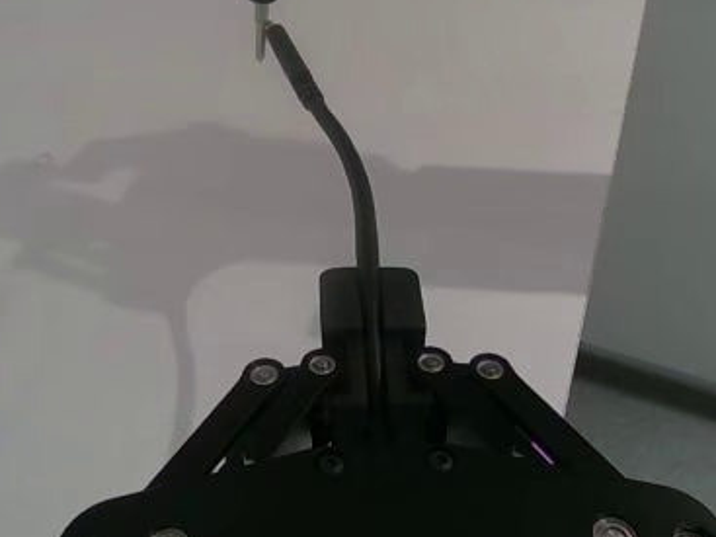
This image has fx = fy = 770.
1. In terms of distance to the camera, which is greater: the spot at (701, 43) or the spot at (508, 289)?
the spot at (701, 43)
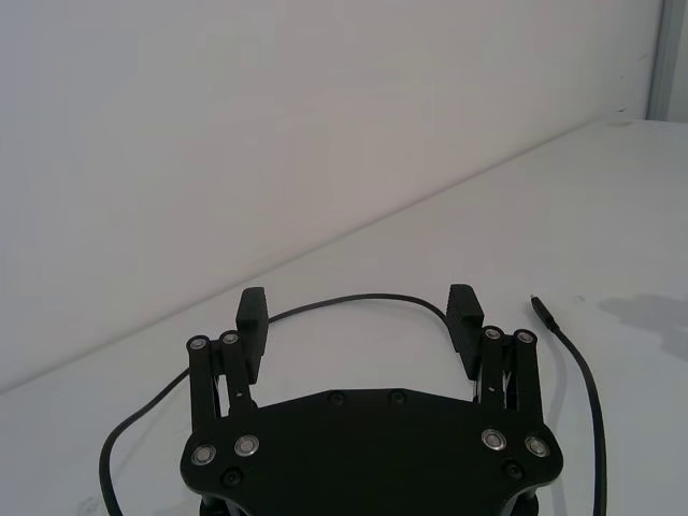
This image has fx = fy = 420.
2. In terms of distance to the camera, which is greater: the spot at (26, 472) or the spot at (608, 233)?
the spot at (608, 233)
